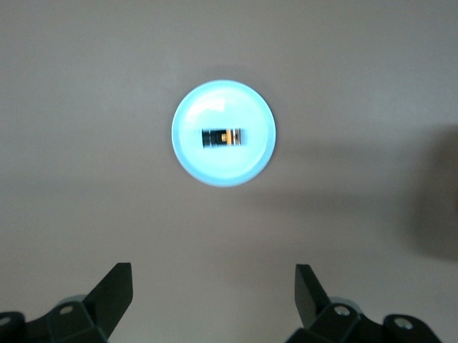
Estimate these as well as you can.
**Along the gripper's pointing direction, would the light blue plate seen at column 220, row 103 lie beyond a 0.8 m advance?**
No.

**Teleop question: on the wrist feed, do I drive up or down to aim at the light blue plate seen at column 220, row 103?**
Up.

